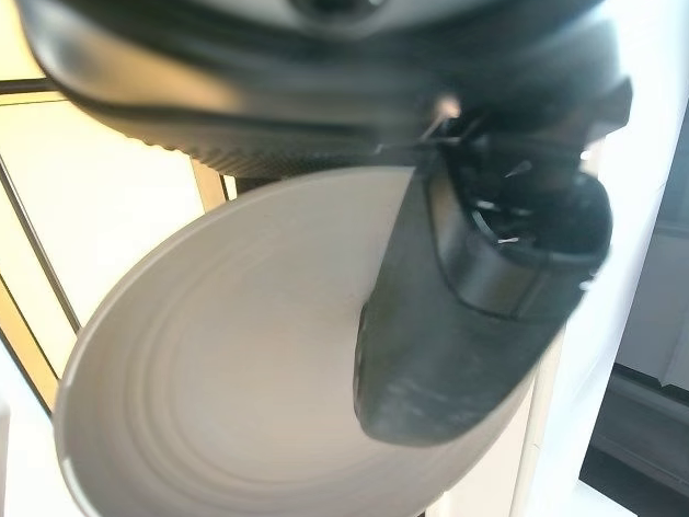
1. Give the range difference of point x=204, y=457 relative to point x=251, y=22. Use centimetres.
Looks like 8.0 centimetres.
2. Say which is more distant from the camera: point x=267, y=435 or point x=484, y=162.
Point x=267, y=435, I'd say.
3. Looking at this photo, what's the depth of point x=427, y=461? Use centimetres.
Roughly 16.1 centimetres.
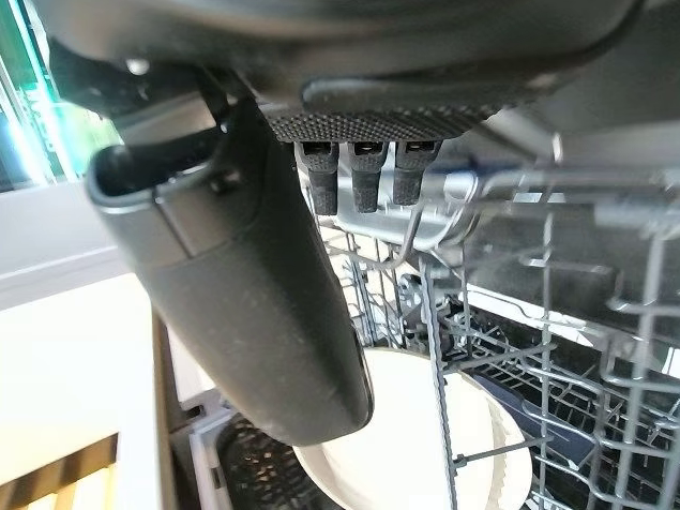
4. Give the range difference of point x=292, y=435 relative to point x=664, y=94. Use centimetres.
Looks like -5.8 centimetres.
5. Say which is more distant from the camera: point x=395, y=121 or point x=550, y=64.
Point x=395, y=121, I'd say.
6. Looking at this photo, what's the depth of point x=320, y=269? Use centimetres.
Roughly 6.1 centimetres.
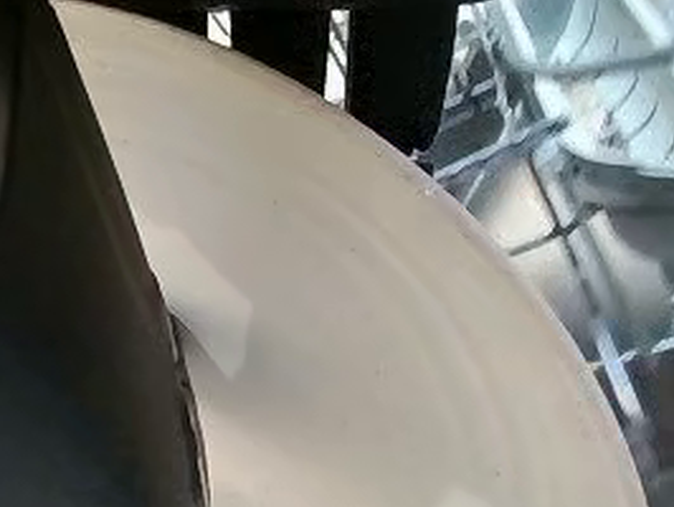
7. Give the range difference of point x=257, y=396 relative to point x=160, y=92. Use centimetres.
Looks like 3.2 centimetres.
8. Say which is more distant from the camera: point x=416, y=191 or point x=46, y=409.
Point x=416, y=191, I'd say.
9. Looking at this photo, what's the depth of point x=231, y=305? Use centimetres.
Roughly 12.6 centimetres.
